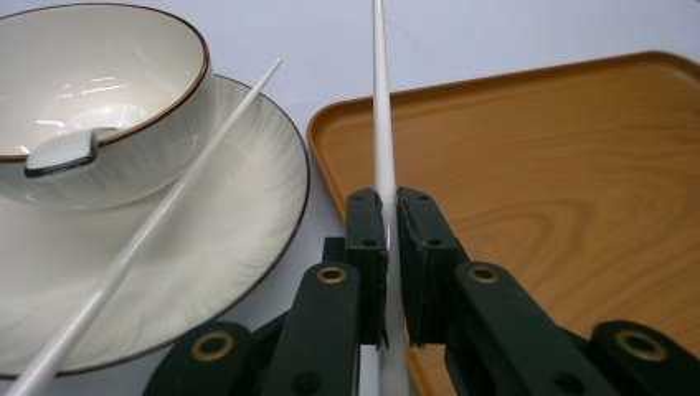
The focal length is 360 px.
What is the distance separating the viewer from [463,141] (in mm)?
250

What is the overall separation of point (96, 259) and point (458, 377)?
0.174 metres

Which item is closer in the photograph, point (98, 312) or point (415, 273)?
point (415, 273)

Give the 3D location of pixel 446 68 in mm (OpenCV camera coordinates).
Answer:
(83, -113, 310)

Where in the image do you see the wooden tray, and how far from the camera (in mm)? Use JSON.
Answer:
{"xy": [535, 180], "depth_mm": 233}

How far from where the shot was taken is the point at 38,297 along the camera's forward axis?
0.510 feet

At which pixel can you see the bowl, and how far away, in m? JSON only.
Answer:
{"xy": [106, 75], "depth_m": 0.191}

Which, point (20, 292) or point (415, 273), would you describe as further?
point (20, 292)

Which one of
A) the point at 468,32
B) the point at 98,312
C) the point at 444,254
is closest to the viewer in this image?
the point at 444,254

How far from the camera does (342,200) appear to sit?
20.7 cm

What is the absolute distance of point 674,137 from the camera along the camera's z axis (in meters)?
0.276

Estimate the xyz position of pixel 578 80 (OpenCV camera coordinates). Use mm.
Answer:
(203, -105, 317)

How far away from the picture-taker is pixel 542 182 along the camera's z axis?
0.232m

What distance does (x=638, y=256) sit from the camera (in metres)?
0.204

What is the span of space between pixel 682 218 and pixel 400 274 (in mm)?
238

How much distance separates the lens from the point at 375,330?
0.256ft

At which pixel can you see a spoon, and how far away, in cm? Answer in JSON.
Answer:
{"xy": [63, 152], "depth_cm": 10.2}

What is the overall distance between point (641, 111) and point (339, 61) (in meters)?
0.254

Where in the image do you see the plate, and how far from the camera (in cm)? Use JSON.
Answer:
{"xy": [240, 215], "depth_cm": 19.1}

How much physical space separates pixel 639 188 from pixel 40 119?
1.166ft

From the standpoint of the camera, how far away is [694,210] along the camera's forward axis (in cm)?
23.0
